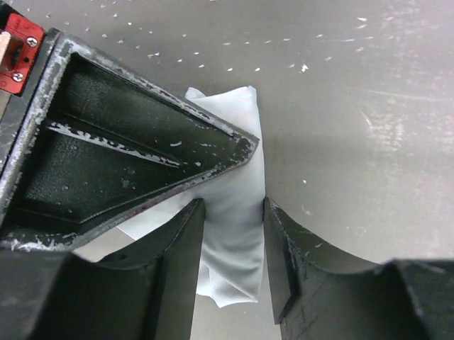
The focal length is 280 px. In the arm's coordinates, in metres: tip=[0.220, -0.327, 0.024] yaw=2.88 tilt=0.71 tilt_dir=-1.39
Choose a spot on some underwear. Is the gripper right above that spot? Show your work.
Underwear: pixel (235, 247)
Spot straight below the gripper: (232, 206)
Offset right in the picture: about 0.002 m
Offset up in the picture: about -0.023 m
Picture right, in the arm's axes = (cos(yaw), sin(yaw)) = (cos(2.88), sin(2.88)) = (-0.966, 0.259)
Picture up, in the arm's axes = (-sin(yaw), cos(yaw)) = (-0.259, -0.966)
Move = offset right * picture right + offset up * picture up = 0.002 * (-0.966, 0.259) + (-0.023) * (-0.259, -0.966) = (0.004, 0.023) m
Target = tip + move = (0.220, -0.327) + (0.004, 0.023) = (0.224, -0.304) m
Distance to move = sqrt(0.004^2 + 0.023^2) = 0.023 m
Lined up (within 0.02 m)? 0.023 >= 0.02, so no
